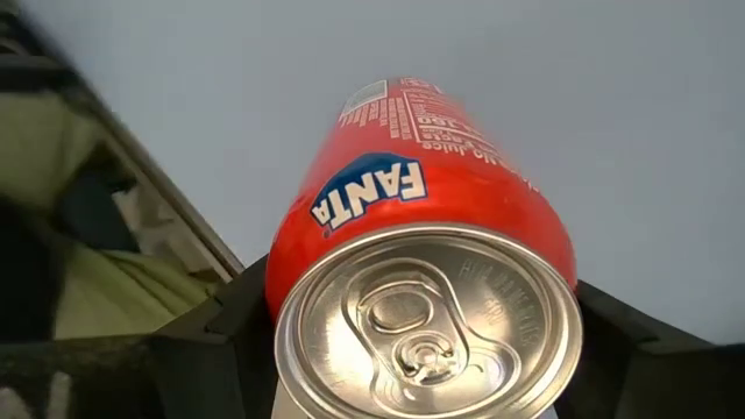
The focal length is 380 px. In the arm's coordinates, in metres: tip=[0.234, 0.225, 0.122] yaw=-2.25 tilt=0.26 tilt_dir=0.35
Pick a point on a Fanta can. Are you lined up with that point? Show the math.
Fanta can: at (425, 243)
Where the gripper would land: (411, 274)
Offset right in the picture ≈ 0.007 m
Offset up in the picture ≈ 0.023 m
Picture right, in the arm's axes = (cos(yaw), sin(yaw)) = (cos(-2.25), sin(-2.25)) = (-0.628, -0.778)
Picture up, in the arm's axes = (-sin(yaw), cos(yaw)) = (0.778, -0.628)
Move = offset right · picture right + offset up · picture up = 0.007 · (-0.628, -0.778) + 0.023 · (0.778, -0.628) = (0.013, -0.020) m
New position = tip + move = (0.234, 0.225) + (0.013, -0.020) = (0.247, 0.205) m
Distance to move = √(0.013² + (-0.020)²) = 0.024 m
Lined up (within 0.02 m)? 0.024 ≥ 0.02, so no
